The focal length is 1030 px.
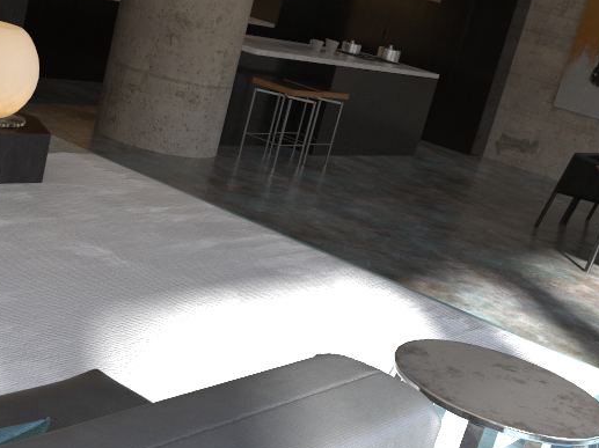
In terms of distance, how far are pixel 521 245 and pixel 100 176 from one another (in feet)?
14.5

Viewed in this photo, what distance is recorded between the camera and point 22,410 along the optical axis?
166 centimetres

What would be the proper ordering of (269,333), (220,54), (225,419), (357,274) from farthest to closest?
(220,54) > (357,274) > (269,333) > (225,419)

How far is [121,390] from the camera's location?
184 centimetres

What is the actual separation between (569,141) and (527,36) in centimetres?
142

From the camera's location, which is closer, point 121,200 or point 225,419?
point 225,419

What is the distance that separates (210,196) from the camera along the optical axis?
288 inches

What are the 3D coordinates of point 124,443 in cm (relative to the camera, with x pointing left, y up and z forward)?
(17, -22, 100)

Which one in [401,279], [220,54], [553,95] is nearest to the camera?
[401,279]

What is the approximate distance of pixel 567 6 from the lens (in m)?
12.8

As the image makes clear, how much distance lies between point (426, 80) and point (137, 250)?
7973 millimetres

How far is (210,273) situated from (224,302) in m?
0.32

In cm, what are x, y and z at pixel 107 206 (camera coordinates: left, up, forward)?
(85, 8, 450)

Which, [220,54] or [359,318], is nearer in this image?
[359,318]

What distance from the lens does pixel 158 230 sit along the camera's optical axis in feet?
14.3

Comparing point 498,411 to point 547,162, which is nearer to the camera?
point 498,411

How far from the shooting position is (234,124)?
31.1ft

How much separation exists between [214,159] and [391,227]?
1.74m

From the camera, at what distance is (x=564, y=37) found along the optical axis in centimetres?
1285

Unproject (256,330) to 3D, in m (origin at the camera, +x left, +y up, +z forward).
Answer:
(0.15, -0.36, 3.47)

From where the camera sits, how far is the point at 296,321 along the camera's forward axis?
3674 mm

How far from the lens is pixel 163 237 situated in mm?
4271

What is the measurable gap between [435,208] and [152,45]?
2.82 meters
